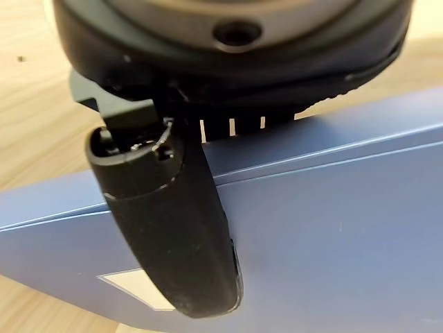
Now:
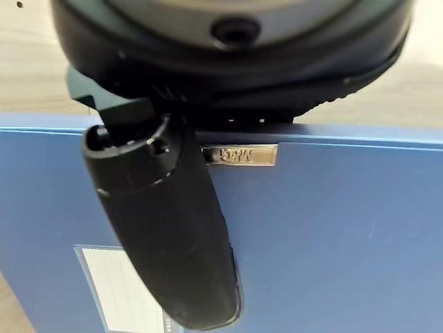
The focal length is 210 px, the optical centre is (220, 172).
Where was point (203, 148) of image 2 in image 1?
moved
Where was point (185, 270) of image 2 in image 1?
moved
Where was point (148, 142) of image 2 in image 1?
moved
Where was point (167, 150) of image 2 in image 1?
moved
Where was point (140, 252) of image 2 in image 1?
on the gripper
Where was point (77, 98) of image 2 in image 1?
on the gripper
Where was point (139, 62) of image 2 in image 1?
on the gripper
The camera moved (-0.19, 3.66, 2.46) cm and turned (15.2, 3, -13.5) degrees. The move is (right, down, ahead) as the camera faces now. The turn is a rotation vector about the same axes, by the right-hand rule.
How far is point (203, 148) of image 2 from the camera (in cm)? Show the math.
In image 1: it moved, so can't triangulate
Estimated depth ~ 8.2 cm
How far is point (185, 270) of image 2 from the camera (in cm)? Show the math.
In image 1: it moved, so can't triangulate
Estimated depth ~ 7.3 cm
